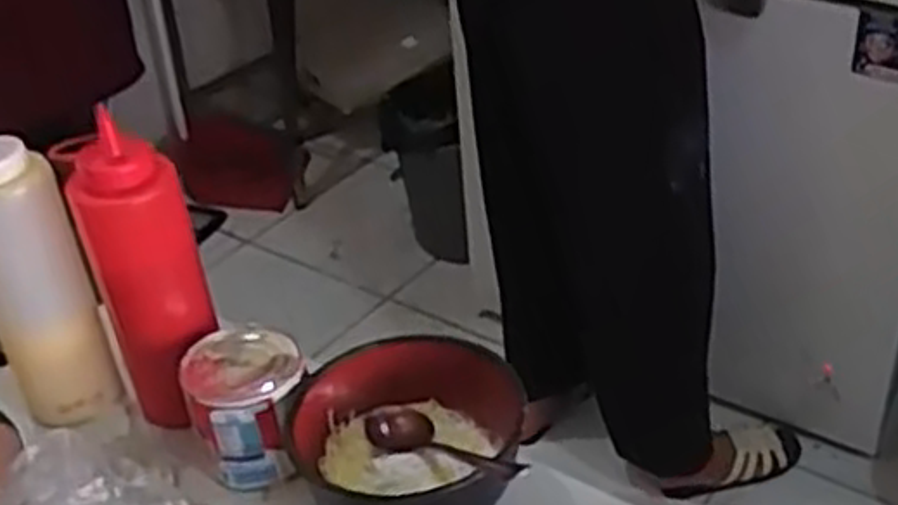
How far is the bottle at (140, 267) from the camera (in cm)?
73.7
